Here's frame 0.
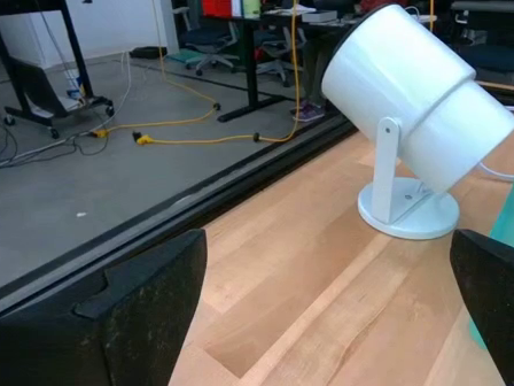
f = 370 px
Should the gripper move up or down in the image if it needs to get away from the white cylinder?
down

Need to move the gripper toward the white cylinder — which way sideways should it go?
right

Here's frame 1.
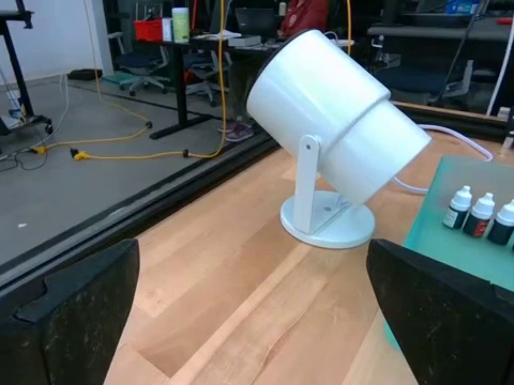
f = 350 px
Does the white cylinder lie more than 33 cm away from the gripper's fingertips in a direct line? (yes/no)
no

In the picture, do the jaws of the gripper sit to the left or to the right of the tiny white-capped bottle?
left

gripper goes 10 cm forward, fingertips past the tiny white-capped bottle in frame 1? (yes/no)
no

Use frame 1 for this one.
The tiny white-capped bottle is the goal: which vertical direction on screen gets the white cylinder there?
down

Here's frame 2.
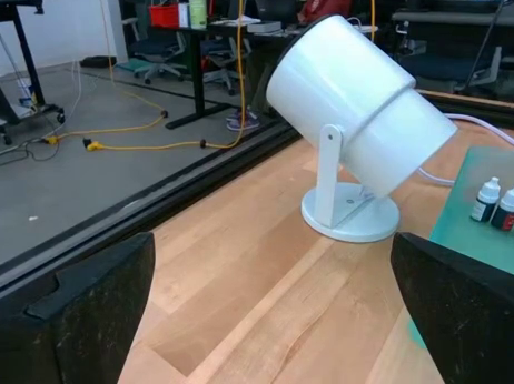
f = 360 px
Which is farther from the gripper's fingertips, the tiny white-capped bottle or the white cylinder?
the tiny white-capped bottle

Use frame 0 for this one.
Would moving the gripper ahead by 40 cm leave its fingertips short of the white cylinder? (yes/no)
no

